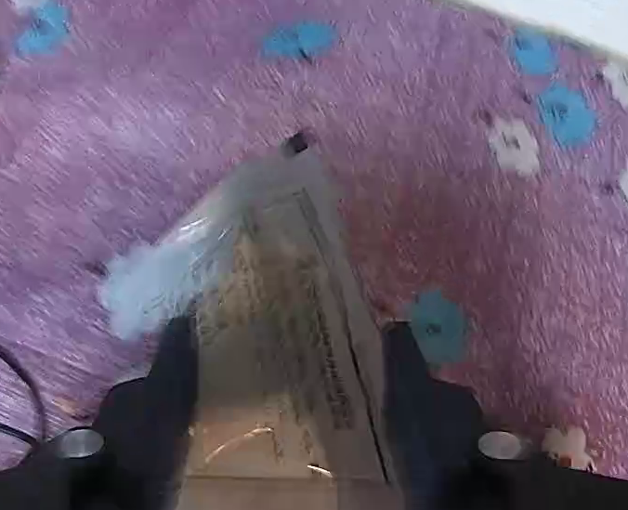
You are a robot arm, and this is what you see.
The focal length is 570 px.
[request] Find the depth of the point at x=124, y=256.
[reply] Around 5.7 in
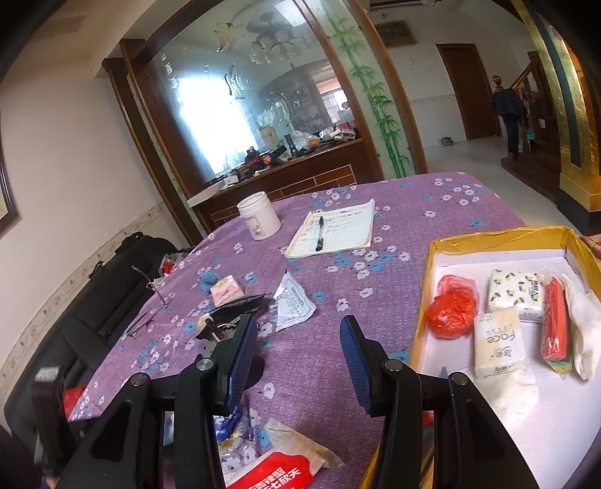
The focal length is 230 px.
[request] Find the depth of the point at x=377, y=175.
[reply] Around 43.8 in
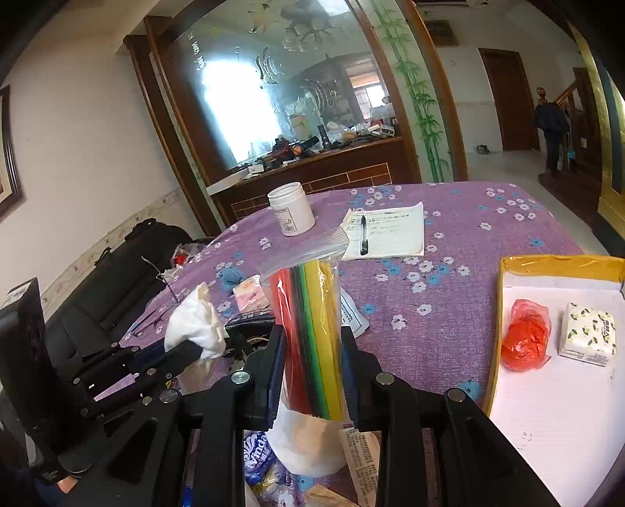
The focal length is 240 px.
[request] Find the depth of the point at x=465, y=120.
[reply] Around 113.7 in
